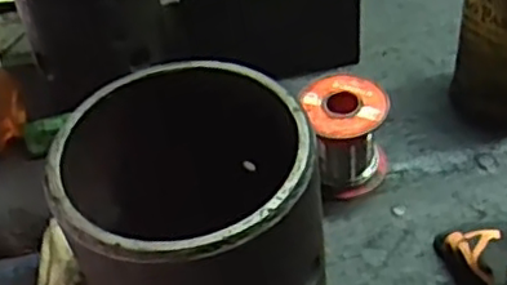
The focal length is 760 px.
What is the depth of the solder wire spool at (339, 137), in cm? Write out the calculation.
Edges: (344, 73), (344, 201)
Physical size ≈ 7.7 cm
Size in the image = 201 - 73 = 128 px
Distance from the camera = focal length × physical size / size in the image = 760 × 7.7 / 128 = 45.7 cm
